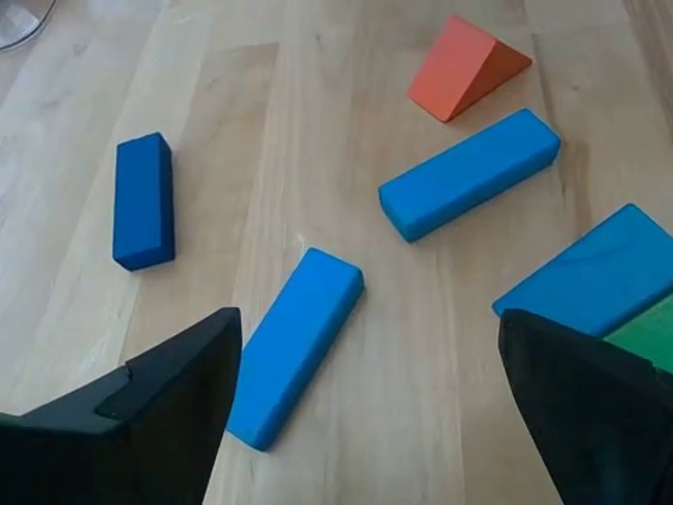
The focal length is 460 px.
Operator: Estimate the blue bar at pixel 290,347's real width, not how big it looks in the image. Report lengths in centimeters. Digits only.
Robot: 3
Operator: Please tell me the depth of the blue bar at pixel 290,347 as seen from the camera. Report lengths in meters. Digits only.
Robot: 0.17
